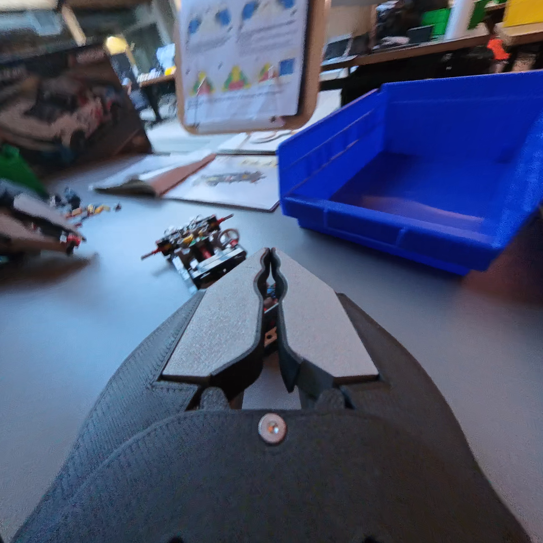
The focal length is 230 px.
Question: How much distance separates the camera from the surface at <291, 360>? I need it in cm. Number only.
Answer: 7.1

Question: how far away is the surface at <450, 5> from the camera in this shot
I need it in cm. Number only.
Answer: 155.3

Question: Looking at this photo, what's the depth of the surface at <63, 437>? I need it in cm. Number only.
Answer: 17.2

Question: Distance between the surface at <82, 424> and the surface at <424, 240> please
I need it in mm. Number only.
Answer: 309

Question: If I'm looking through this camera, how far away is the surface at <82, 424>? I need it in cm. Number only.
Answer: 17.3

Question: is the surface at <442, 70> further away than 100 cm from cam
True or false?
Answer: True.

